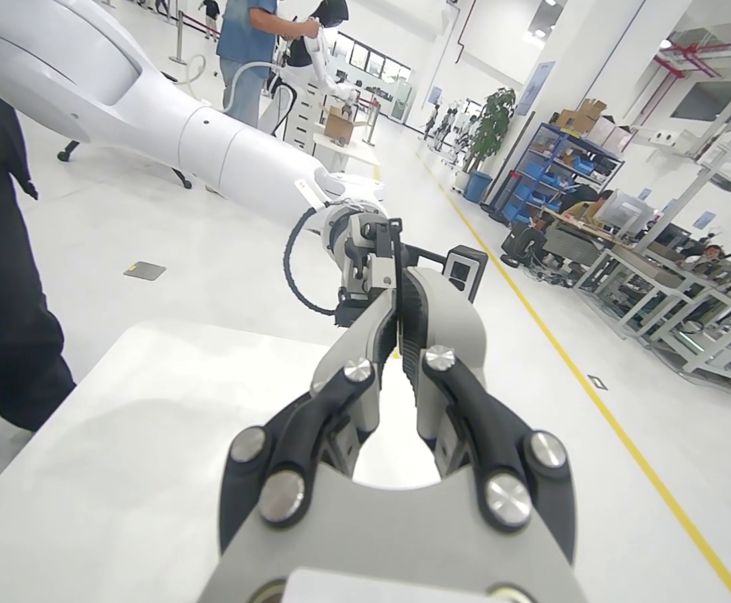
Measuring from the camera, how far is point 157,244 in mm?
1729

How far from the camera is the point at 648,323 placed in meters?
2.796

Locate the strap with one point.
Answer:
[395, 252]

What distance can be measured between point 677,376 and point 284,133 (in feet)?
14.993

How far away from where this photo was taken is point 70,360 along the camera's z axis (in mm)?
1161

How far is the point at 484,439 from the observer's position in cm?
6.7

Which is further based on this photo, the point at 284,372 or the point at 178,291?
the point at 178,291

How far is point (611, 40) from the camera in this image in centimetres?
340.4

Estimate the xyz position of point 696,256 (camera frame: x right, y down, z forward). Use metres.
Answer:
(3.699, -0.508, 2.883)

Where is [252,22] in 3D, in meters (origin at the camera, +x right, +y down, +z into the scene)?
(-0.608, -1.531, 1.622)

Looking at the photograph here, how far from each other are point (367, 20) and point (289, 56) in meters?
4.998

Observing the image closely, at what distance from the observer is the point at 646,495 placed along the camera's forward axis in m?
1.415

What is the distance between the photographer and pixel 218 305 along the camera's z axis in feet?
5.064

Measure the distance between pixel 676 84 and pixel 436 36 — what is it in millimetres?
4522

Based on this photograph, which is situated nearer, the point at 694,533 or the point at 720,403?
the point at 694,533

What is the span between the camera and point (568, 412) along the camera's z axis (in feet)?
5.639

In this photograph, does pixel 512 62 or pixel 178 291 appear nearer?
pixel 178 291

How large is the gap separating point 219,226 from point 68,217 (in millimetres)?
670
